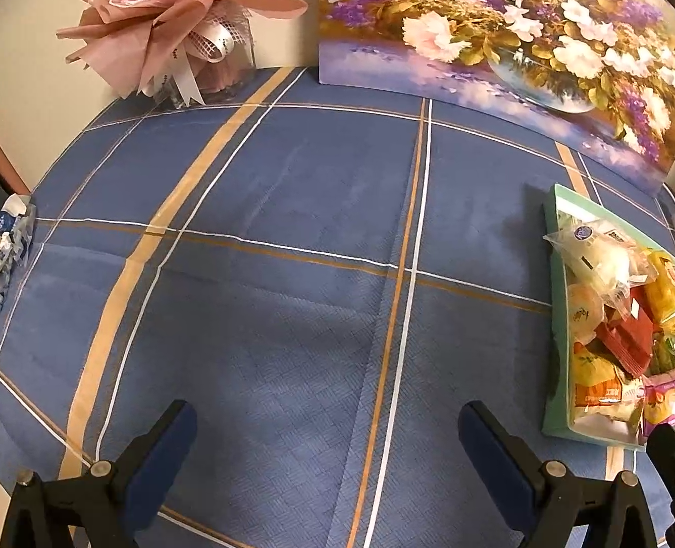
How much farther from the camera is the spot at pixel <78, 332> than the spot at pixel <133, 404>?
2.9 cm
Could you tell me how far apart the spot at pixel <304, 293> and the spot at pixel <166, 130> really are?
34.2 cm
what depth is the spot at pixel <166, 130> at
35.9 cm
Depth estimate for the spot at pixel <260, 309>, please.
21.2 cm
